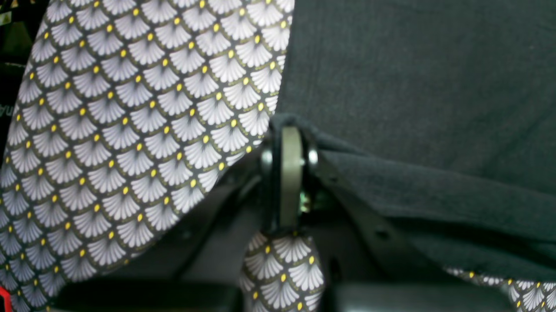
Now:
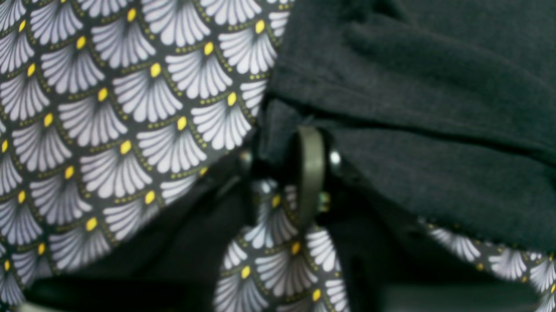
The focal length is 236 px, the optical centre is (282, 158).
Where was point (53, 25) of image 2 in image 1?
[137, 165]
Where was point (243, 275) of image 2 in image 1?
[253, 297]
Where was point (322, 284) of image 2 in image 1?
[302, 298]
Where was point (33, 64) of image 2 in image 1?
[128, 187]
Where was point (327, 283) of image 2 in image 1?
[306, 298]
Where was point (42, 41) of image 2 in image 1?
[132, 174]
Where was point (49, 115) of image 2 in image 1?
[139, 214]
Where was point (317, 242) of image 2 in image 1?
[295, 273]
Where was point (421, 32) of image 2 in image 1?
[340, 144]
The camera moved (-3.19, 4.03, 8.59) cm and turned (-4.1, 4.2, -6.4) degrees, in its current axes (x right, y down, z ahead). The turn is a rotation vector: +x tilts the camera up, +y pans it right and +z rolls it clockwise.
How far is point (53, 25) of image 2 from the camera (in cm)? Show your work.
Same point in image 1: (137, 165)
Lens distortion: too large to triangulate
Depth ≈ 11.1 cm
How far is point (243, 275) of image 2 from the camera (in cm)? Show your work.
Same point in image 1: (253, 297)
Lens distortion: small
With the camera's turn undone = (253, 297) rotated by (4.1, -4.2, 6.4) degrees = (223, 272)
Shift in x = 223 - 243 = -20 px
Pixels from centre = 223 - 282 = -59 px
Depth = (focal length · move right - pixels from centre · move ahead) / shift = (236 · (-3.19) - (-59) · 8.59) / (-20) = (-752.84 - (-506.81)) / (-20) = -246.03 / (-20) = 12.3 cm
